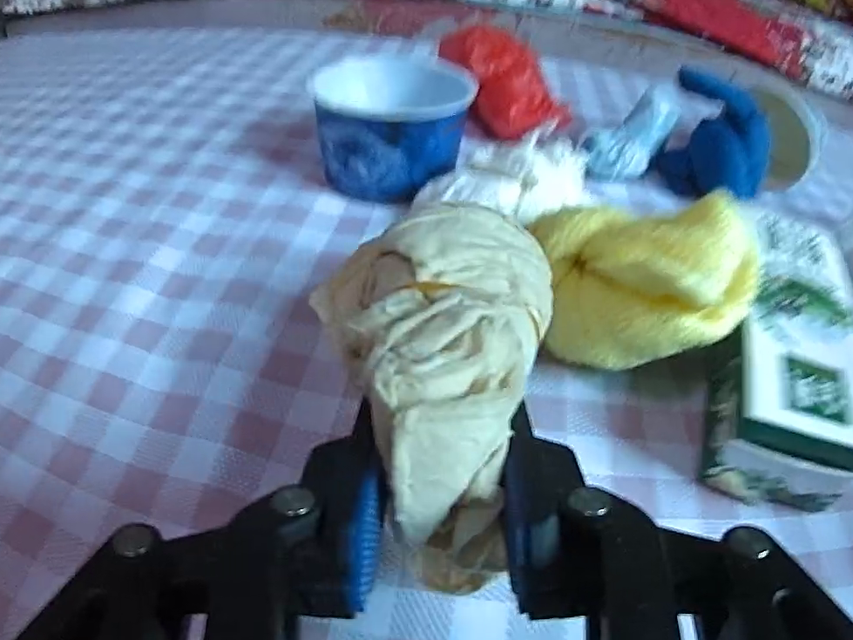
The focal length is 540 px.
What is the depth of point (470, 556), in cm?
9.0
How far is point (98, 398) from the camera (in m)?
0.150
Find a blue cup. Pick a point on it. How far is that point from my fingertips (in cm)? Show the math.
Where the fingertips would meet: pixel (437, 403), depth ≈ 13.1 cm
Blue cup: pixel (391, 138), depth ≈ 22.8 cm
Forward = object depth - fingertip depth = 22.8 - 13.1 = 9.7 cm
Right of the fingertips ≈ -2.0 cm
Down from the fingertips ≈ -9.0 cm
Total distance = √(forward² + right² + down²) = √(9.7² + (-2.0)² + (-9.0)²) = 13.4 cm
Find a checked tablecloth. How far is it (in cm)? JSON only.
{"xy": [21, 238], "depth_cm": 20.8}
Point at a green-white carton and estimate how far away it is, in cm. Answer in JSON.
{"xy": [796, 377], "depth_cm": 13.4}
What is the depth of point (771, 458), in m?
0.126
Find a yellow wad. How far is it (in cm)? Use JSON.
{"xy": [648, 282], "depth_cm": 14.9}
